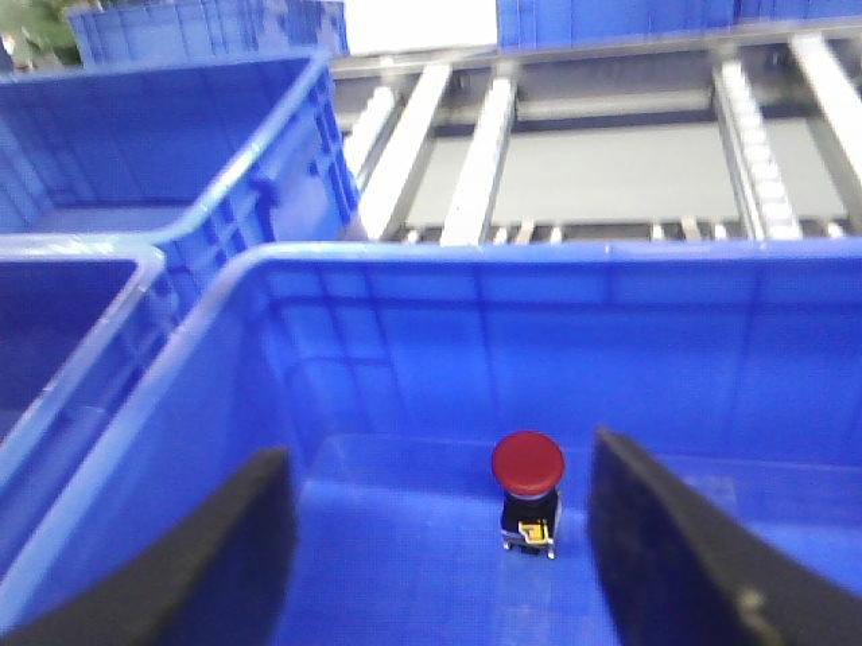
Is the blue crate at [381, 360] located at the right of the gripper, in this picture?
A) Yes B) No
B
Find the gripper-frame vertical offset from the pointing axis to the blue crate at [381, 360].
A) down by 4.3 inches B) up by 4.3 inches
A
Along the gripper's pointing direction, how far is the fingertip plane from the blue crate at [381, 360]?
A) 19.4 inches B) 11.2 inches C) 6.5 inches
B
